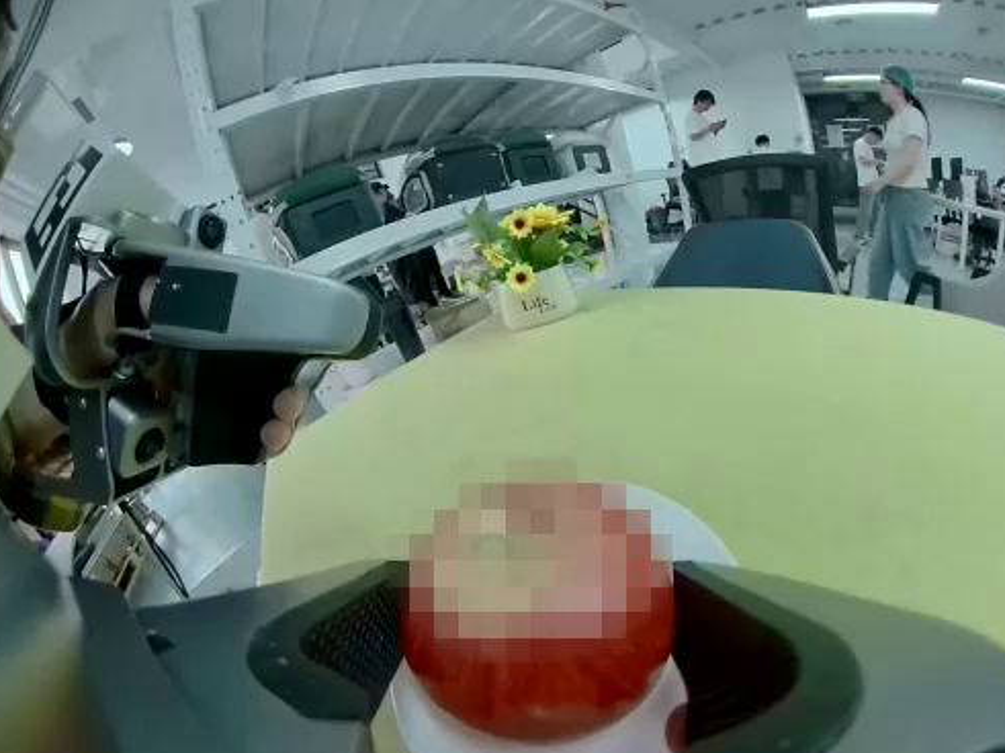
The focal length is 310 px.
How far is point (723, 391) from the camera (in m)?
0.21
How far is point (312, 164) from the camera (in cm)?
77.0
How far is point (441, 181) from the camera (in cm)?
72.9
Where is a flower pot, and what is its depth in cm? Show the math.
Pixel: (549, 301)
Edge pixels: (499, 312), (571, 288)
Size in pixels = sqrt((571 - 499)**2 + (312 - 288)**2) = 76 px
Real size ~ 11.4 cm
Depth = focal length * real size / size in pixels = 310 * 11.4 / 76 = 46.5 cm
